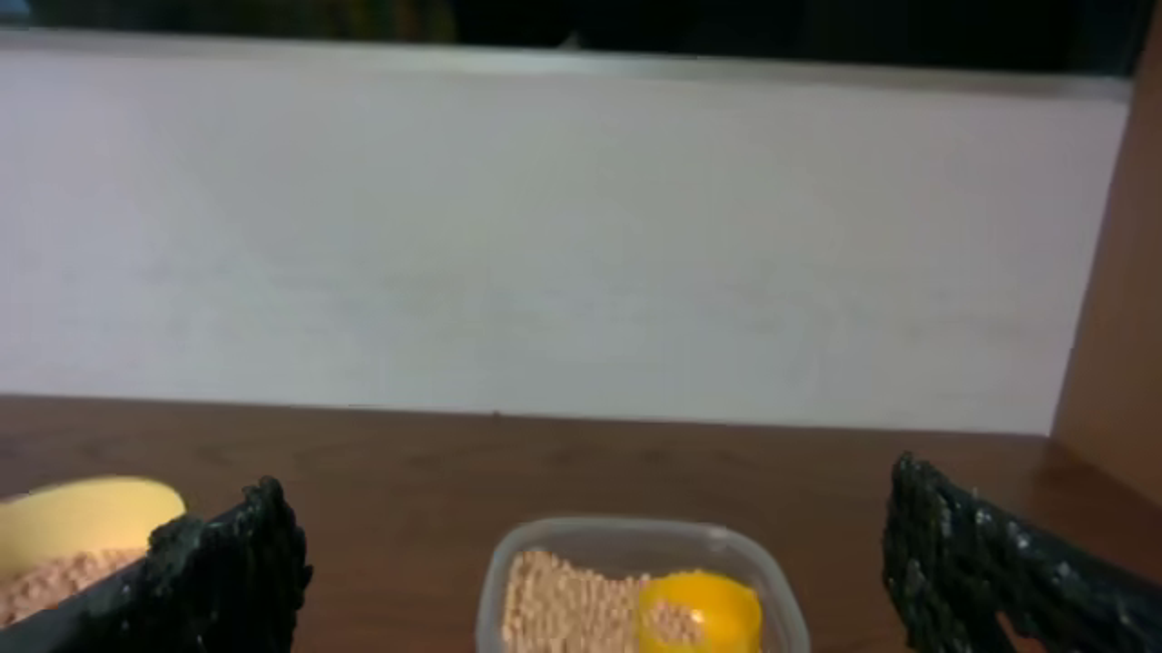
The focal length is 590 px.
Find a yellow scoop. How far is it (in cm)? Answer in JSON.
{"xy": [723, 606], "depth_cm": 31.2}
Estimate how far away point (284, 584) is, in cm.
9.1
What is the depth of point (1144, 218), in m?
0.575
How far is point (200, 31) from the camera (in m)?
0.561
